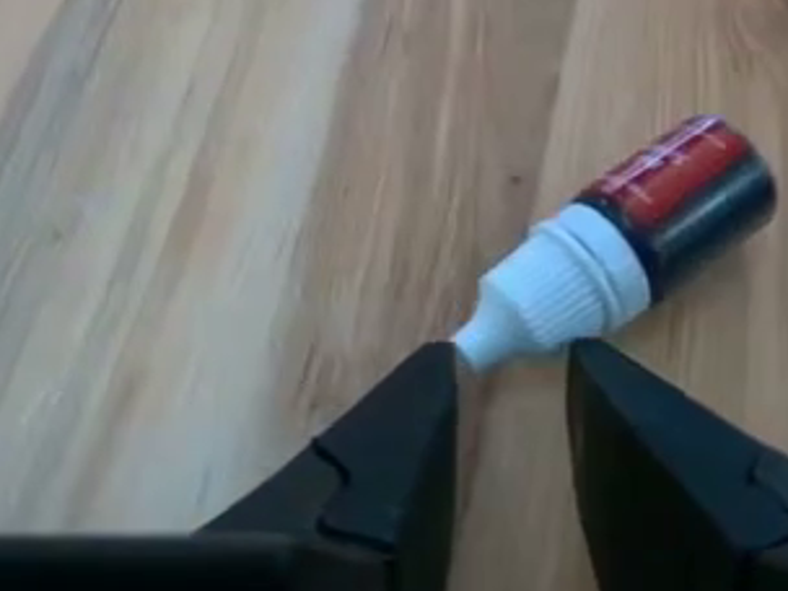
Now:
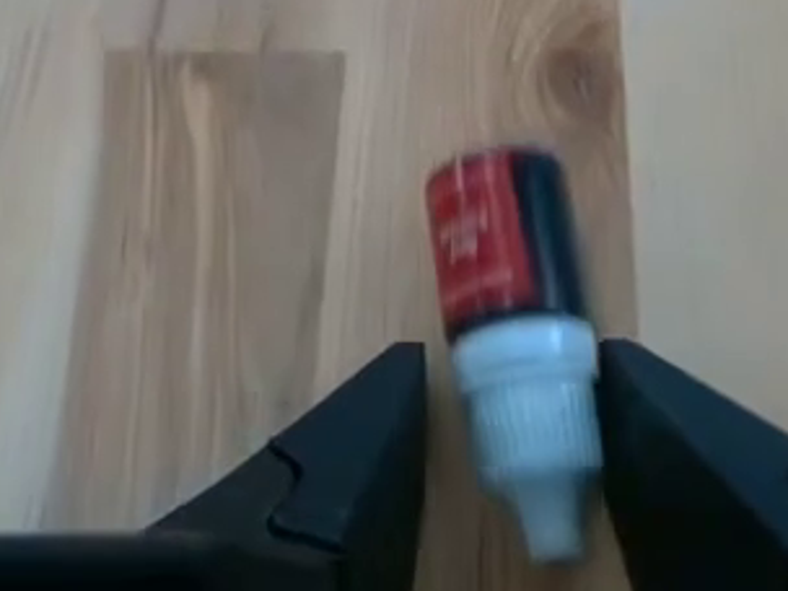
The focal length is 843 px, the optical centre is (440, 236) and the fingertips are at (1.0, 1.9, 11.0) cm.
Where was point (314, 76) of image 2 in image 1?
out of view
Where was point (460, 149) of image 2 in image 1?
[685, 12]
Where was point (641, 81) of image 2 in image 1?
out of view
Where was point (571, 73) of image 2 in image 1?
out of view
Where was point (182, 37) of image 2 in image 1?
out of view
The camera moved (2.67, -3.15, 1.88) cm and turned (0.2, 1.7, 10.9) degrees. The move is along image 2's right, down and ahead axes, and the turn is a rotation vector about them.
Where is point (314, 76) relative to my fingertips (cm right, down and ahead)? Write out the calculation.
In image 1: out of view, so can't triangulate
Estimated depth ≈ 13.3 cm
Right of the camera = (x - centre x) · depth / focal length = (314 - 440) · 13.3 / 843 = -2.0 cm
Down from the camera = (y - centre y) · depth / focal length = (76 - 236) · 13.3 / 843 = -2.5 cm
From the fingertips = (right, down, depth) - fingertips = (-2.0, -2.5, 13.3) - (1.0, 1.9, 11.0) = (-3.0, -4.4, 2.3) cm
Is that point where the fingertips would close? no
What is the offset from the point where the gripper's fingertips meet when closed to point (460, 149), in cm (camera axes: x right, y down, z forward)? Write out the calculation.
In image 1: (685, 12)
Lens distortion: small
Without the rotation = (685, 12) rotated by (-0.2, -1.7, -10.9) degrees = (612, -23)
Parallax in y = -23 - 149 = -172 px
Pixels from centre = -23 - 236 = -259 px
Depth = (focal length · move down - pixels from centre · move ahead) / parallax = (843 · (-3.15) - (-259) · 1.88) / (-172) = (-2655.45 - (-486.92)) / (-172) = -2168.53 / (-172) = 12.6 cm
Right of the camera = (x - centre x) · depth / focal length = (460 - 440) · 12.6 / 843 = 0.3 cm
Down from the camera = (y - centre y) · depth / focal length = (149 - 236) · 12.6 / 843 = -1.3 cm
From the fingertips = (right, down, depth) - fingertips = (0.3, -1.3, 12.6) - (1.0, 1.9, 11.0) = (-0.7, -3.2, 1.6) cm
Is that point where the fingertips would close? no
